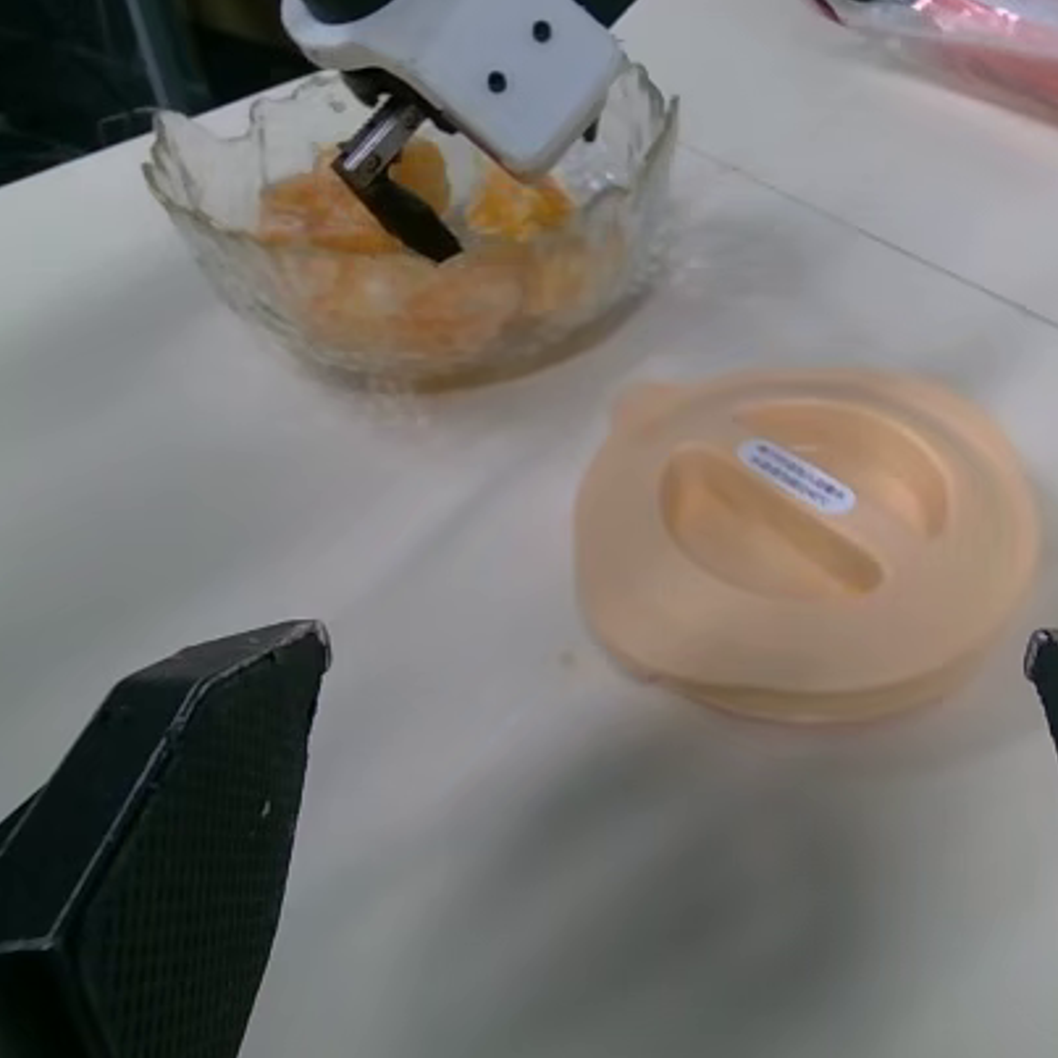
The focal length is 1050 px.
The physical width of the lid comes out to 128 mm.
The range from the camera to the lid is 292 mm.
